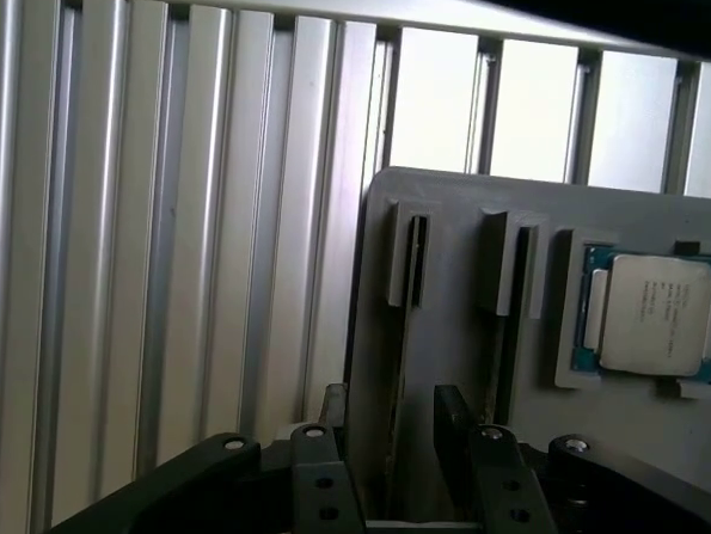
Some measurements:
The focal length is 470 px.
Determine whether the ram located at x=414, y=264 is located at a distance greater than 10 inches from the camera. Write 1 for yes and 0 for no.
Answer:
0
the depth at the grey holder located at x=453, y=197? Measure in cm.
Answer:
17.8
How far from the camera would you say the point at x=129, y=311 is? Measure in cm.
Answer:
18.4
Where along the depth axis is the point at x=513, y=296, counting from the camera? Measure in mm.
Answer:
159
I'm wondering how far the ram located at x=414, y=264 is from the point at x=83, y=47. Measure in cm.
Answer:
15.1
